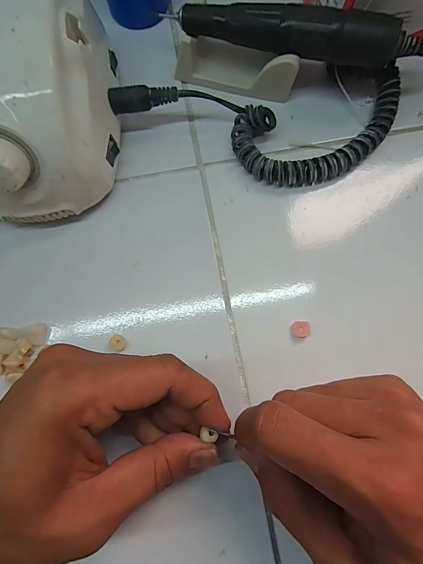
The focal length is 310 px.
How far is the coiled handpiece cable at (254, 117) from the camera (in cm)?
21.7
